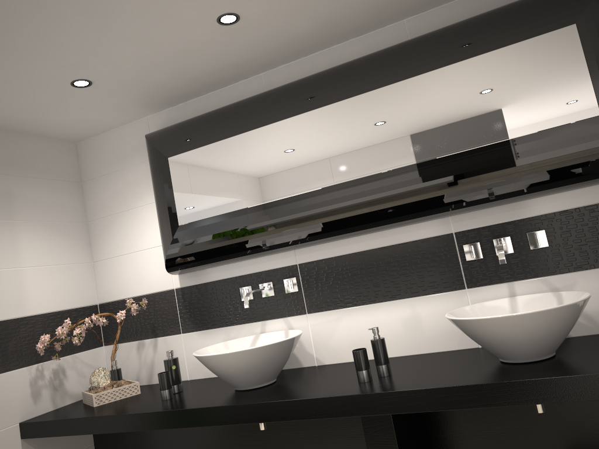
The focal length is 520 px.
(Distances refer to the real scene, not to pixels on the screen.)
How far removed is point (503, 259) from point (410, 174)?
0.55 metres

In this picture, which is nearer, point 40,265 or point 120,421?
point 120,421

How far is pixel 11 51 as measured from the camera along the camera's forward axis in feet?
7.42

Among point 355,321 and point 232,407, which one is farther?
point 355,321

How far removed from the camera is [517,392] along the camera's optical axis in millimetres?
1785

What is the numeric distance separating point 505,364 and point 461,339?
1.49 ft

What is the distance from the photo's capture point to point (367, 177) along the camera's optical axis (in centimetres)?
246

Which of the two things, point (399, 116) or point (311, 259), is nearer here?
point (399, 116)

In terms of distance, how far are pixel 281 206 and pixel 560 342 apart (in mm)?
1376

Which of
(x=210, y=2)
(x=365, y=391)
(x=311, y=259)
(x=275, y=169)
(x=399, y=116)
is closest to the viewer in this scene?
(x=365, y=391)

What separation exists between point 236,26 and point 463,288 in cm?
165

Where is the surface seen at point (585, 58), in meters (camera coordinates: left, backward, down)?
(-1.16, -2.10, -0.60)

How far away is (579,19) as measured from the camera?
211cm

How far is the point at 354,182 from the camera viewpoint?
2.48 meters

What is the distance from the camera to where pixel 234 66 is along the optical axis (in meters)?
2.86

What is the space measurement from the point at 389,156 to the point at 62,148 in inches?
90.1

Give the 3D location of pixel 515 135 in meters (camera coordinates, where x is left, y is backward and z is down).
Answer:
(-0.91, -2.19, -0.30)

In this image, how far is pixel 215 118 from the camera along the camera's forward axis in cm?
286

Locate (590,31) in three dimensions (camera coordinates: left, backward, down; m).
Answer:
(-1.18, -2.10, -0.71)

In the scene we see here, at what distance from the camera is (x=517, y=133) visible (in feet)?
7.18

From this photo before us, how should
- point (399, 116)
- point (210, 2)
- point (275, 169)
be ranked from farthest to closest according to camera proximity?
1. point (275, 169)
2. point (399, 116)
3. point (210, 2)

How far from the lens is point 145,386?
321 cm

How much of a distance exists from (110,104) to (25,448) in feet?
6.43
